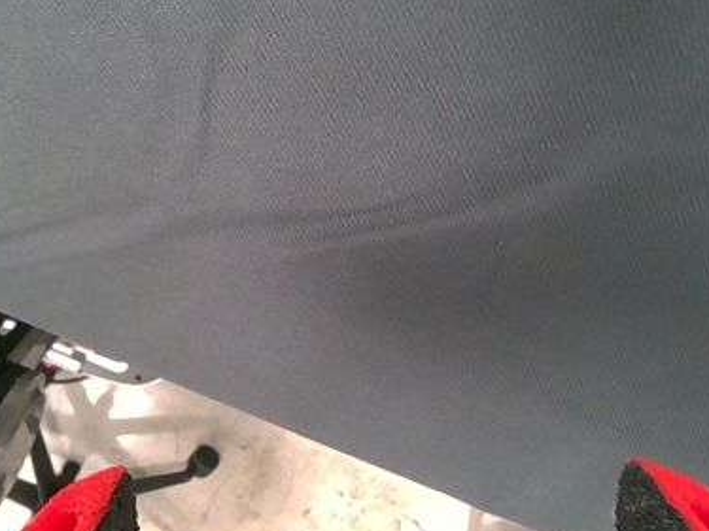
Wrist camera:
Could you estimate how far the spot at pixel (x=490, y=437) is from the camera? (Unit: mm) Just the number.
214
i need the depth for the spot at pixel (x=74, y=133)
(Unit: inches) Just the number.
7
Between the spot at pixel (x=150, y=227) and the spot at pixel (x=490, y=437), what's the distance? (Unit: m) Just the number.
0.11
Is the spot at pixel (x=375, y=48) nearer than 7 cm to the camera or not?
no
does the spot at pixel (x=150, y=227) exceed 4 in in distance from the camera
yes
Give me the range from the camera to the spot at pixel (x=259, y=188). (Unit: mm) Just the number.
176
